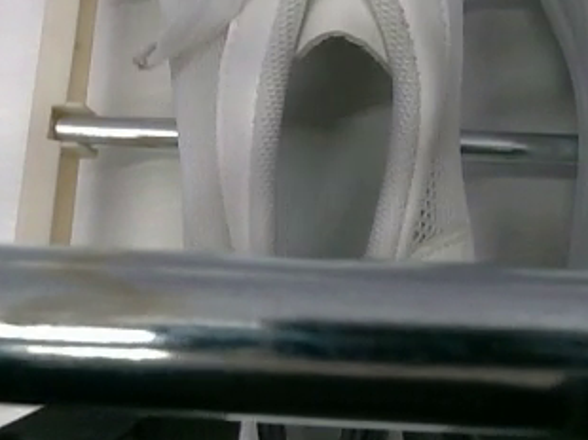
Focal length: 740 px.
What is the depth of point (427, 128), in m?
0.129
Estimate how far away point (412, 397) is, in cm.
5.6
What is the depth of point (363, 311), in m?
0.056
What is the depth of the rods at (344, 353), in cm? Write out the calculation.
True size ~ 1.2 cm
Opposite edges: (341, 421), (348, 264)
Size in the image = sqrt((348 - 341)**2 + (421 - 264)**2) = 157 px
Depth = focal length * true size / size in the image = 740 * 1.2 / 157 = 5.7 cm
